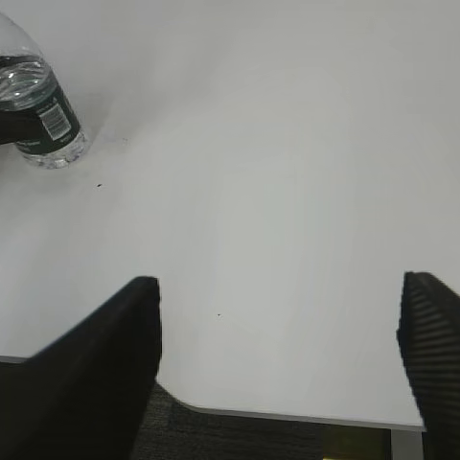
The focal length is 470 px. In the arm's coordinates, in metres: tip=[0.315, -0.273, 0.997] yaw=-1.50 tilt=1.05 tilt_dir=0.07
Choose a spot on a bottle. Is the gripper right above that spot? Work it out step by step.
Bottle: at (31, 105)
Going straight down, the gripper lands at: (274, 459)
Offset right in the picture ≈ -0.203 m
Offset up in the picture ≈ 0.259 m
Picture right, in the arm's axes = (cos(yaw), sin(yaw)) = (cos(-1.50), sin(-1.50)) = (0.071, -0.997)
Picture up, in the arm's axes = (-sin(yaw), cos(yaw)) = (0.997, 0.071)
Move = offset right * picture right + offset up * picture up = -0.203 * (0.071, -0.997) + 0.259 * (0.997, 0.071) = (0.244, 0.221) m
Target = tip + move = (0.315, -0.273) + (0.244, 0.221) = (0.559, -0.052) m
Distance to move = sqrt(0.244^2 + 0.221^2) = 0.329 m
Lined up (within 0.02 m)? 0.329 >= 0.02, so no
